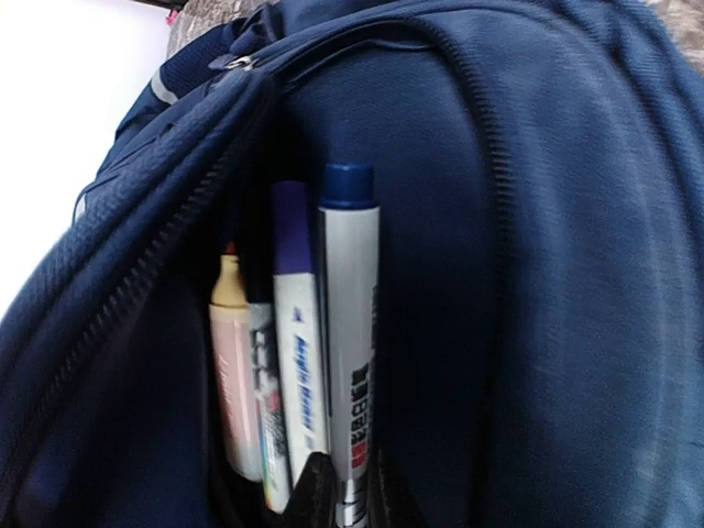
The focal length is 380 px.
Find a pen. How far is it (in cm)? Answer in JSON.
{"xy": [348, 209], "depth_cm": 7.1}
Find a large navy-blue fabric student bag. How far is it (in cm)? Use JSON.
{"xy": [529, 132], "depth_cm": 7.1}
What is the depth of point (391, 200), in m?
0.10
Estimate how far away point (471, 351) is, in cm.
8.4
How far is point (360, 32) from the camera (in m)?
0.10
